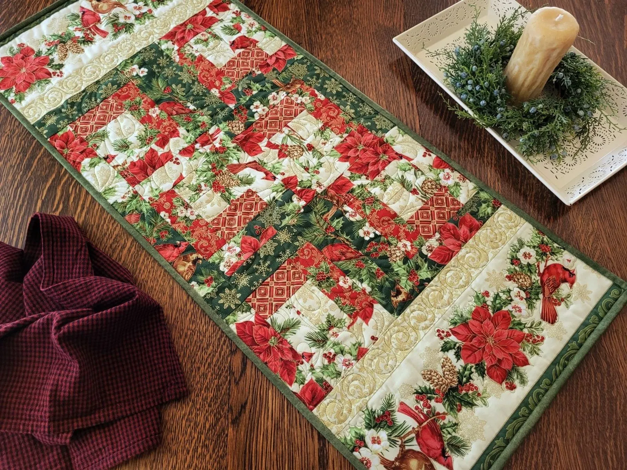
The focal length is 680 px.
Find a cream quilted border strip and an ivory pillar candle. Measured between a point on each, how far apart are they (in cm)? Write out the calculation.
Cream quilted border strip: pixel (415, 322), depth ~ 85.5 cm
Ivory pillar candle: pixel (540, 51), depth ~ 85.5 cm
Difference in the image plane ~ 37.6 cm
Depth difference = 85.5 - 85.5 = 0.0 cm
Straight-line distance = sqrt(difference in the image plane**2 + depth difference**2) = sqrt(37.6**2 + 0.0**2) = 37.6 cm
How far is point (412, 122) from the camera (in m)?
0.980
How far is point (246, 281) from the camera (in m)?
0.877
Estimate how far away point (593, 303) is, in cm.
86.4
